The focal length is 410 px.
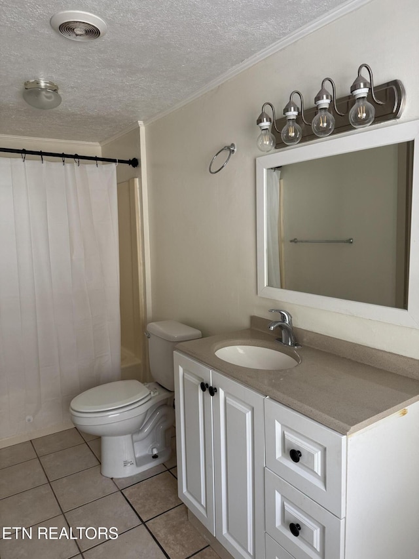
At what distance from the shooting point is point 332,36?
1.55 meters

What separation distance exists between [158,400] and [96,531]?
0.72 meters

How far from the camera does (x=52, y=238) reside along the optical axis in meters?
2.74

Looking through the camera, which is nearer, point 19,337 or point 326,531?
point 326,531

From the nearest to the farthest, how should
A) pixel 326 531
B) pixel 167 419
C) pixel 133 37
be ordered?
1. pixel 326 531
2. pixel 133 37
3. pixel 167 419

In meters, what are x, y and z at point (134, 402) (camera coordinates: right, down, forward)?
(-0.41, 0.68, 2.25)

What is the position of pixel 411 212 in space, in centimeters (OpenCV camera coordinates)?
(66, -22, 135)

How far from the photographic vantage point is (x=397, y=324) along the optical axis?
4.65ft

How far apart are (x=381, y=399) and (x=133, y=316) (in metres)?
2.44

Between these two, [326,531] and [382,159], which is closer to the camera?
[326,531]

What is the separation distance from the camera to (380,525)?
4.05ft

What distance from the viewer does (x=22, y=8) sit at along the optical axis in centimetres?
142

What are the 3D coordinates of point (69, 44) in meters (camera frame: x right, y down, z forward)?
(-0.58, -0.98, 1.70)

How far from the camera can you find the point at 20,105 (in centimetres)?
246

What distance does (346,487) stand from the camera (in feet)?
3.61

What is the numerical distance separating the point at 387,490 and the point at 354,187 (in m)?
1.03

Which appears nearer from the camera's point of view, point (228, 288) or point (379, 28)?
point (379, 28)

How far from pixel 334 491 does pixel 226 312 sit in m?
1.26

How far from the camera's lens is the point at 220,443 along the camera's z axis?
5.26ft

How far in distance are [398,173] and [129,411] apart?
173 centimetres

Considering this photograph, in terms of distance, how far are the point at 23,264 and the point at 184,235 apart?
107 centimetres

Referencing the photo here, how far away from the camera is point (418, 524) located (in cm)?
137

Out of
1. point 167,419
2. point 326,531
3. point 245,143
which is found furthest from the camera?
point 167,419
